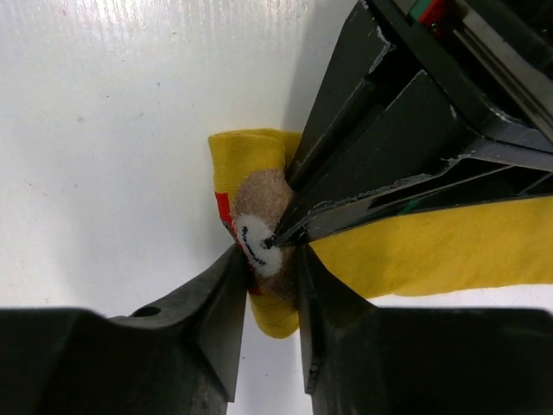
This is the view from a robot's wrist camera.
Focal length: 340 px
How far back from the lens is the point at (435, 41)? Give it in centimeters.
Estimated at 7.0 cm.
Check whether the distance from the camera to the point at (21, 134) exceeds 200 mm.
Nope
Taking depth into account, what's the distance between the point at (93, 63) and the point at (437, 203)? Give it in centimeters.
Estimated: 13.0 cm.
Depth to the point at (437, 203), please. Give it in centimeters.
I'd estimate 11.8 cm.
